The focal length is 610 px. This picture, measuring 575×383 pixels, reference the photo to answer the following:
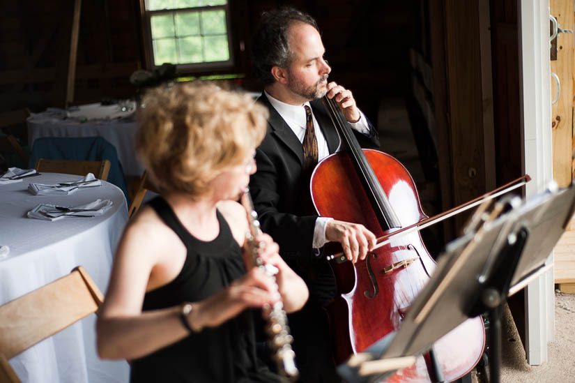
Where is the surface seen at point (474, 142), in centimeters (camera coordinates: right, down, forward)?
(94, -24, 304)

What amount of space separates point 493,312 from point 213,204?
63 cm

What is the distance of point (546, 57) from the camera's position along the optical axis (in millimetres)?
2166

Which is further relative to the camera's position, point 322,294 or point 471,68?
point 471,68

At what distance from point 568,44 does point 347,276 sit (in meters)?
1.60

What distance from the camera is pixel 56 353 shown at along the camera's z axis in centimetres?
206

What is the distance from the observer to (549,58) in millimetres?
2160

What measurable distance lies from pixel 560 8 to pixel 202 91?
1916 millimetres

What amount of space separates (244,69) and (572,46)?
5.66 metres

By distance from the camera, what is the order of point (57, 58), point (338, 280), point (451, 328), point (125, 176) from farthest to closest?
point (57, 58) → point (125, 176) → point (338, 280) → point (451, 328)

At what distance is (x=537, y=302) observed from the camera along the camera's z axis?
7.64ft

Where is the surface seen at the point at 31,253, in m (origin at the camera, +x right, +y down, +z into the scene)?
(-0.81, 0.20, 1.93)

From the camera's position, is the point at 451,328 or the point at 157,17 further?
the point at 157,17

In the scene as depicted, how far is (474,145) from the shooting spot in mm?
3041

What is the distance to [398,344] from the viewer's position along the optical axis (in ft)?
3.51

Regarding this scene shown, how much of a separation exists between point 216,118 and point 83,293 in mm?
799

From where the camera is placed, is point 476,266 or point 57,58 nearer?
point 476,266

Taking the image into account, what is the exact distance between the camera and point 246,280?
3.31ft

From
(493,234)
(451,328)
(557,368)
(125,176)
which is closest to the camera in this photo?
(493,234)

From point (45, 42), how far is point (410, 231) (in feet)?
25.7

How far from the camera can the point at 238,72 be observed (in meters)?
7.95

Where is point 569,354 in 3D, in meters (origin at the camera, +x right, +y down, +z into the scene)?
(1.15, 0.67, 2.49)

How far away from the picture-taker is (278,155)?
6.68ft
